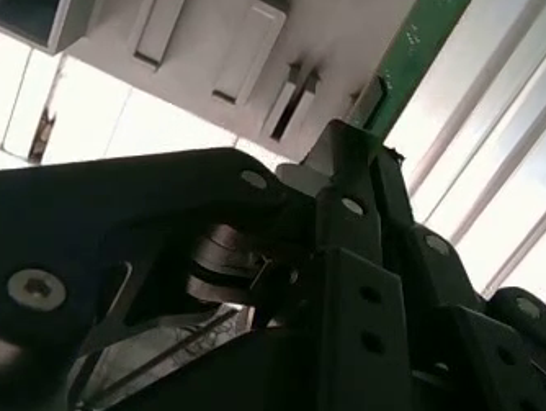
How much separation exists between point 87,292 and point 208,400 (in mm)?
20

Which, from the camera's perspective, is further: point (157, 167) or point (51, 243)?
point (157, 167)

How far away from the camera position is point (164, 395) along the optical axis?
74 millimetres

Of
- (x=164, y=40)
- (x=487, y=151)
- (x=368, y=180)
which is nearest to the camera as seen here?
(x=368, y=180)

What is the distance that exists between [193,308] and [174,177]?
23mm

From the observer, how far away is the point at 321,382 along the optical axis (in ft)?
0.25

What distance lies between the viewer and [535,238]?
373 millimetres

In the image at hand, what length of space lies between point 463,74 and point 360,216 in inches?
9.23

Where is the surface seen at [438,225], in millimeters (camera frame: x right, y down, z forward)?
(98, 11, 377)

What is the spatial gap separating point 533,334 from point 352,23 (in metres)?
0.23

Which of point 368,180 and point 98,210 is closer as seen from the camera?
point 98,210

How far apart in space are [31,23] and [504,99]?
0.24 metres

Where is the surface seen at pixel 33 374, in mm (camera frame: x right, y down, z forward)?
(-26, 18, 73)

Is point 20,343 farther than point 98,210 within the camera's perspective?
No

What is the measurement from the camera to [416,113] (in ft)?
1.13

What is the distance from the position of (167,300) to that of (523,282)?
32.9 centimetres

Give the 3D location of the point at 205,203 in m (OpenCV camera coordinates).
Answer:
(-0.011, 0.000, 0.105)

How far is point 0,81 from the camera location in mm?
365

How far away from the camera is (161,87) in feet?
1.13

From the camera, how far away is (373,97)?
0.566 ft

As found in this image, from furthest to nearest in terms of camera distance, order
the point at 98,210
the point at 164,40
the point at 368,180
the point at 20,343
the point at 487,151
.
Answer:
the point at 487,151
the point at 164,40
the point at 368,180
the point at 98,210
the point at 20,343

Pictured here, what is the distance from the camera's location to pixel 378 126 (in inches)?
6.58

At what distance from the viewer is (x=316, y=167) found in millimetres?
150
